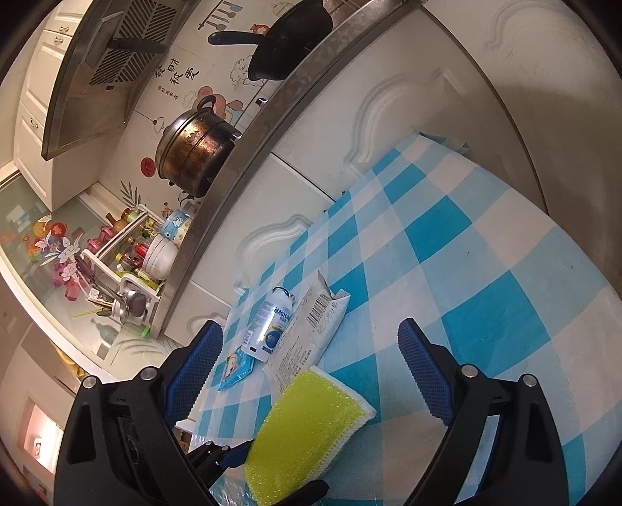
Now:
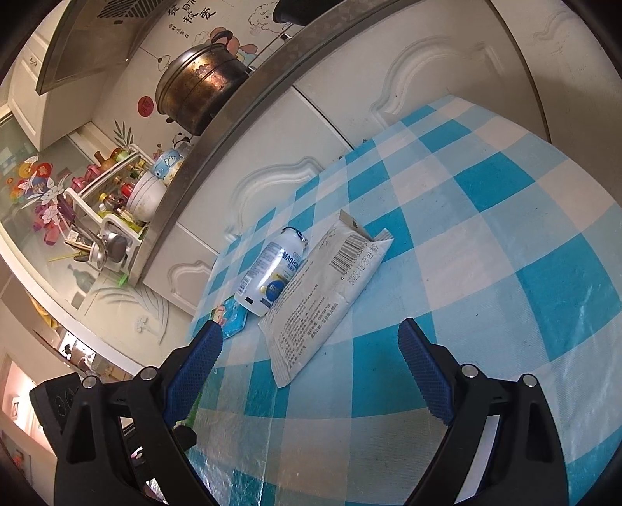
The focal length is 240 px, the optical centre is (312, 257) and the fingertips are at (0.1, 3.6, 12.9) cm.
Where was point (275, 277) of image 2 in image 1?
[271, 328]
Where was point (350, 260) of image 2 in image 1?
[318, 315]
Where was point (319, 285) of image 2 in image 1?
[300, 336]
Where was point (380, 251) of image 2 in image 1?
[340, 307]
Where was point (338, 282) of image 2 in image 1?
[311, 334]
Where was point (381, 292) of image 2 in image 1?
[344, 338]
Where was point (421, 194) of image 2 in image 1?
[379, 249]
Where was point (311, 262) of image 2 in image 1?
[296, 316]
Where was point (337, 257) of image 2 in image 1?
[311, 314]
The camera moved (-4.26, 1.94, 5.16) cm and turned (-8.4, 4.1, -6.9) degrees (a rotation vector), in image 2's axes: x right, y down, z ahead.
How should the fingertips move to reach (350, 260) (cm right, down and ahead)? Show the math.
Match in image 1: (318, 315)
Lens distortion: small
Without the rotation = (318, 315) rotated by (8.4, -4.1, 6.9) degrees = (296, 278)
Disparity in x = 296 - 350 = -54 px
Pixels from centre = 296 - 312 = -16 px
Depth = (focal length · move right - pixels from centre · move ahead) / disparity = (240 · (-4.26) - (-16) · 5.16) / (-54) = (-1022.4 - (-82.56)) / (-54) = -939.84 / (-54) = 17.4 cm
Right of the camera = (x - centre x) · depth / focal length = (350 - 312) · 17.4 / 240 = 2.8 cm
Down from the camera = (y - centre y) · depth / focal length = (260 - 257) · 17.4 / 240 = 0.2 cm
Offset = (right, down, depth) - fingertips = (2.8, 0.2, 17.4) - (0.1, 3.6, 12.9) = (2.7, -3.4, 4.5) cm
If I closed now, would that point be between the fingertips? no
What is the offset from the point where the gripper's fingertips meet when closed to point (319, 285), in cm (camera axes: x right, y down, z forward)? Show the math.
Match in image 1: (300, 336)
Lens distortion: small
Without the rotation = (300, 336) rotated by (8.4, -4.1, 6.9) degrees = (276, 296)
Disparity in x = 276 - 319 = -43 px
Pixels from centre = 276 - 312 = -36 px
Depth = (focal length · move right - pixels from centre · move ahead) / disparity = (240 · (-4.26) - (-36) · 5.16) / (-43) = (-1022.4 - (-185.76)) / (-43) = -836.64 / (-43) = 19.5 cm
Right of the camera = (x - centre x) · depth / focal length = (319 - 312) · 19.5 / 240 = 0.6 cm
Down from the camera = (y - centre y) · depth / focal length = (285 - 257) · 19.5 / 240 = 2.3 cm
Offset = (right, down, depth) - fingertips = (0.6, 2.3, 19.5) - (0.1, 3.6, 12.9) = (0.5, -1.3, 6.6) cm
If I closed now, would that point be between the fingertips? no
